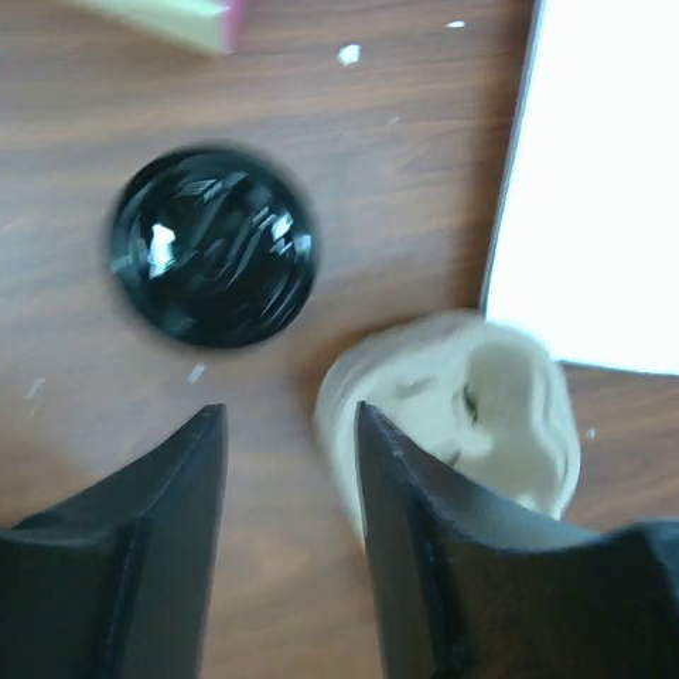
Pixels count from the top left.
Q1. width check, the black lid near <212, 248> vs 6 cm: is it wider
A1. Yes

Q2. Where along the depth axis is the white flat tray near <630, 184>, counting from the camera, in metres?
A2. 0.277

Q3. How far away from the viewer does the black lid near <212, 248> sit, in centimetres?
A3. 25.5

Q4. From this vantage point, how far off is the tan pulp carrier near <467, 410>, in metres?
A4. 0.281

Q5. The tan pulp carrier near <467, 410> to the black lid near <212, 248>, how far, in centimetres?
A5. 14.9

